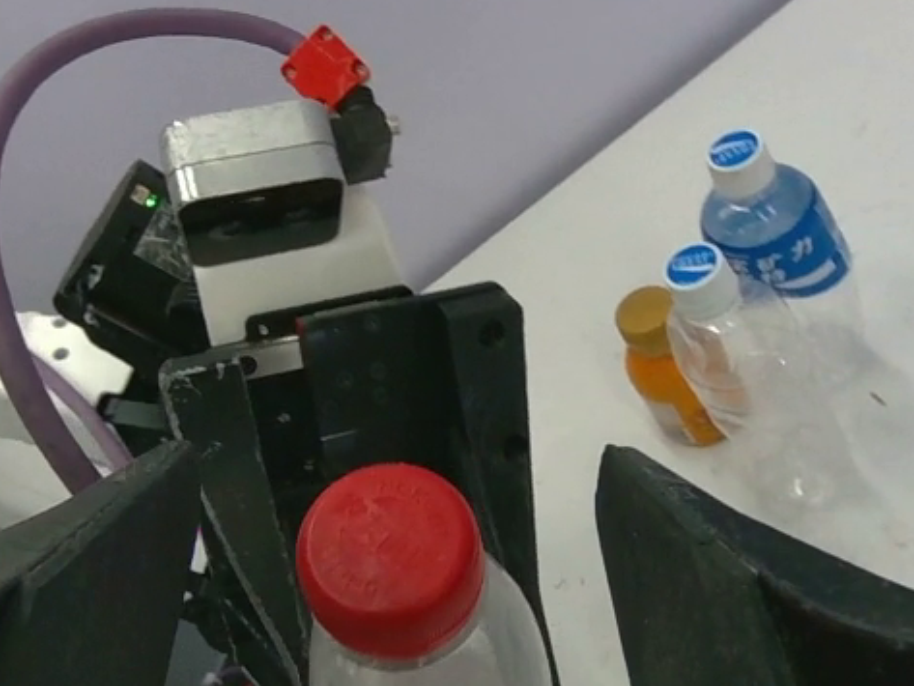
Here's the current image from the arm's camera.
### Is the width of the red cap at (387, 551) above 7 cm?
no

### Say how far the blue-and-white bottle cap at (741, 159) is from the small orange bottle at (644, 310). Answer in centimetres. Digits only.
12.4

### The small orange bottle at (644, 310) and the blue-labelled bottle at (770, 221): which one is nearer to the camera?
blue-labelled bottle

